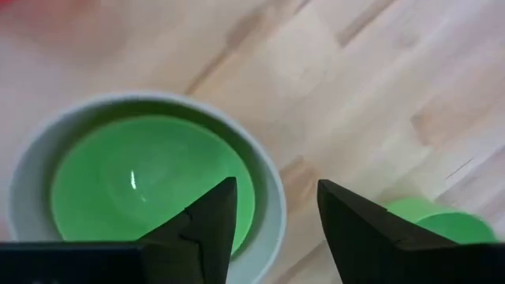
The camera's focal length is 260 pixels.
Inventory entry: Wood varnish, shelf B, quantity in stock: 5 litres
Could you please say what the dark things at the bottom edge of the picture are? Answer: The gripper's black fingers
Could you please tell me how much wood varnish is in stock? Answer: 5 litres
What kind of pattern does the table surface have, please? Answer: Wood planks with darker patches
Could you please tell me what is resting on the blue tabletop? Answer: The tabletop is actually light brown with a wood look, not blue.
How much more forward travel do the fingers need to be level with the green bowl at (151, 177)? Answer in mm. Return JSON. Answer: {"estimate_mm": 84}
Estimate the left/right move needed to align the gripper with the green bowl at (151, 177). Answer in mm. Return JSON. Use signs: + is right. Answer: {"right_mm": -93}
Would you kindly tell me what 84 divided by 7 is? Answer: 12
